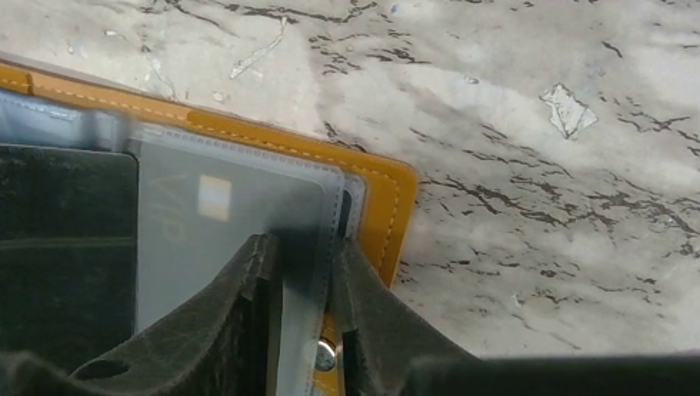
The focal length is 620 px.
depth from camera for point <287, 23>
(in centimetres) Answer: About 14 centimetres from the camera.
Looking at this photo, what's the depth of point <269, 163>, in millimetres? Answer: The depth is 149 millimetres.
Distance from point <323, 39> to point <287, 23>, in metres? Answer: Around 0.01 metres, point to point.
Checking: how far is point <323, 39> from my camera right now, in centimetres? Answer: The depth is 14 centimetres.
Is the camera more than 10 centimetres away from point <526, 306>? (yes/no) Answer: yes
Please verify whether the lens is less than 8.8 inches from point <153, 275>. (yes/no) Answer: yes
